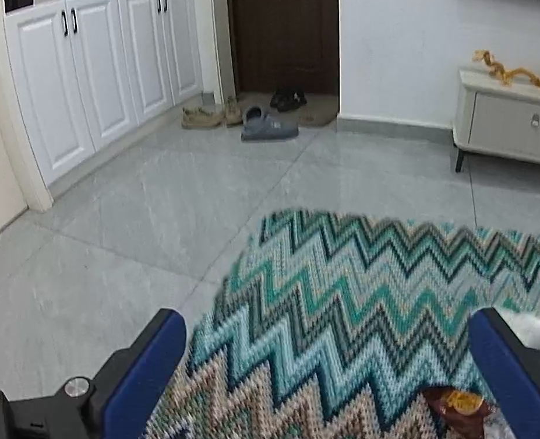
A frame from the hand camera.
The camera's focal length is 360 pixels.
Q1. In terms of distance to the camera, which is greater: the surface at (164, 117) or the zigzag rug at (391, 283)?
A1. The surface at (164, 117), by depth.

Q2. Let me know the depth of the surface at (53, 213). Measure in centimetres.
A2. 148 cm, roughly.

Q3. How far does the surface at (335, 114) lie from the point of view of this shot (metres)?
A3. About 2.02 m from the camera.

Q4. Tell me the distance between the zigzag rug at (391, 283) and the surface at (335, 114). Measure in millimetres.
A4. They're about 1844 mm apart.

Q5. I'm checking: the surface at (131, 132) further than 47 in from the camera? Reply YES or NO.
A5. YES

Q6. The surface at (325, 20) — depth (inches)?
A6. Looks like 81 in.

